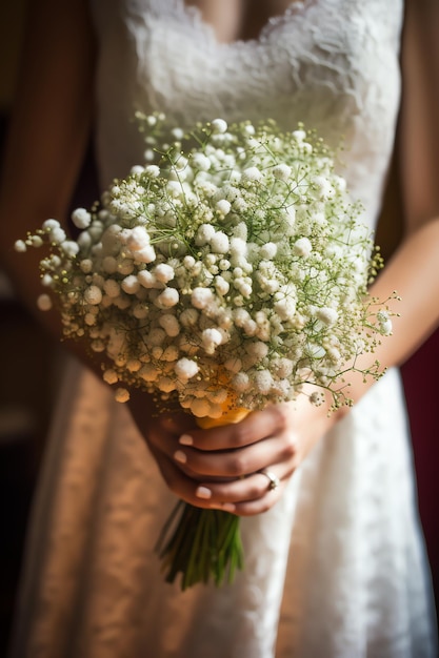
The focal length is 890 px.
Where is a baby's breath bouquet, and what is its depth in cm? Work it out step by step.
Location: (218, 287)
Edges: (188, 585), (231, 127)
Size in pixels = sqrt((231 - 188)^2 + (585 - 127)^2) = 460 px
Physical size ≈ 34.0 cm
Distance = focal length * physical size / size in pixels = 890 * 34.0 / 460 = 65.8 cm
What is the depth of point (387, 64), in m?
0.841
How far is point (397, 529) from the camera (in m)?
0.899
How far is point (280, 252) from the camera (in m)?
0.647
